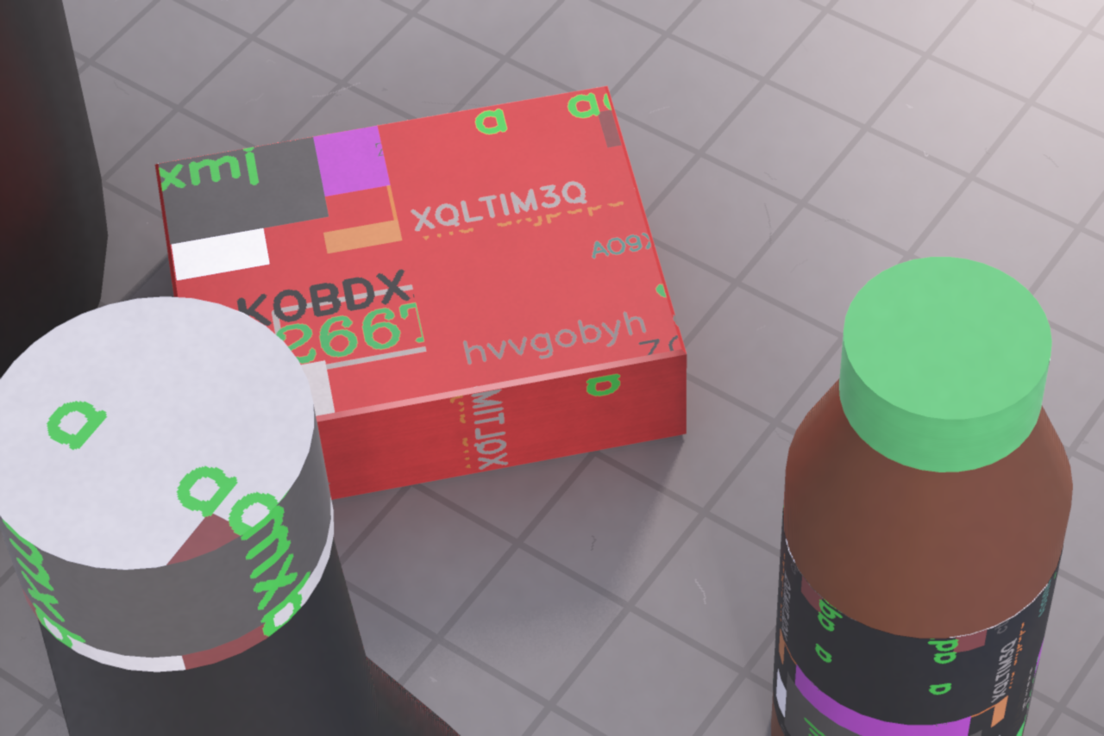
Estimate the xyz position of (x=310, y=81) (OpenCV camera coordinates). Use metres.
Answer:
(-0.053, -0.063, 0.578)

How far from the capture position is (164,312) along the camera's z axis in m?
0.242

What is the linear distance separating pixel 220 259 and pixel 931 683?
17.3 centimetres

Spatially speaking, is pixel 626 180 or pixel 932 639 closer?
pixel 932 639

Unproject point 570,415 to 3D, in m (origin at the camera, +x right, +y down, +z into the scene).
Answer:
(0.004, 0.009, 0.503)

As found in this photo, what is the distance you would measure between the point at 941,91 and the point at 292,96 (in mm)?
141

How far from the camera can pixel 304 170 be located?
1.724 ft

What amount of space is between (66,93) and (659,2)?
14.5 cm

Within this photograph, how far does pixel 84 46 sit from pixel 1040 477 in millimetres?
277

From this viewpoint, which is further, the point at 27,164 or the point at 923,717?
the point at 27,164

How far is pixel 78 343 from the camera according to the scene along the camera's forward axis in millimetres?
240

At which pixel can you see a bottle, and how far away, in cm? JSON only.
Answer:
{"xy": [923, 514], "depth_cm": 38.9}

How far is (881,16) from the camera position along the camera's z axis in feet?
1.913

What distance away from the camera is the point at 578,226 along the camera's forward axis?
0.514 m

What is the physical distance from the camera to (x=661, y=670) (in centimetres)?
48.4

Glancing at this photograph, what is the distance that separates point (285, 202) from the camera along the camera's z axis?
520 millimetres

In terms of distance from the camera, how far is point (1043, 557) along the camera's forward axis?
399 mm

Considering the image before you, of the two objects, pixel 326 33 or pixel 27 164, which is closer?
pixel 27 164
